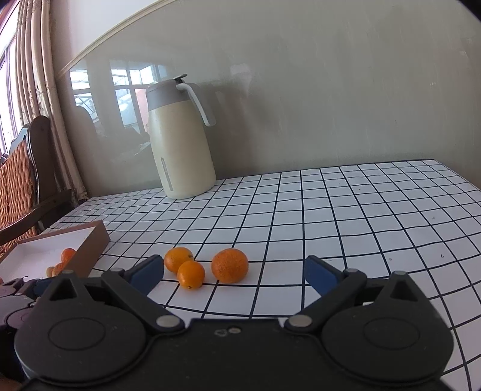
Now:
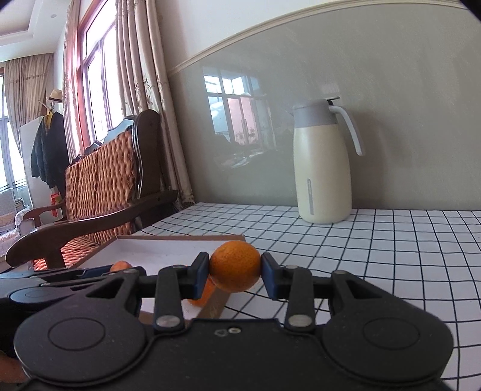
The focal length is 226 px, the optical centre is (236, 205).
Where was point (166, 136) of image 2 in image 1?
[56, 139]
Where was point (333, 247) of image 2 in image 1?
[184, 219]
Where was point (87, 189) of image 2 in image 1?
[2, 204]
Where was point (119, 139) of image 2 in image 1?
[18, 149]
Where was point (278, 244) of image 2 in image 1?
[138, 224]
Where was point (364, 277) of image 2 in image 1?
[203, 244]
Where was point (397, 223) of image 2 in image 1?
[260, 186]
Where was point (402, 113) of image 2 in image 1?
[263, 78]
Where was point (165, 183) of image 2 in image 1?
[61, 184]
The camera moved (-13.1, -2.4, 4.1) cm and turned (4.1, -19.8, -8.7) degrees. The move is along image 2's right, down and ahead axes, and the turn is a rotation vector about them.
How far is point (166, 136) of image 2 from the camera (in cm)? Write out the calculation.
Match in image 1: (56, 139)
Lens distortion: too large to triangulate
Depth ≈ 82.3 cm
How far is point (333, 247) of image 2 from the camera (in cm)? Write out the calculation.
Match in image 1: (184, 219)
Lens distortion: too large to triangulate
Depth ≈ 37.3 cm
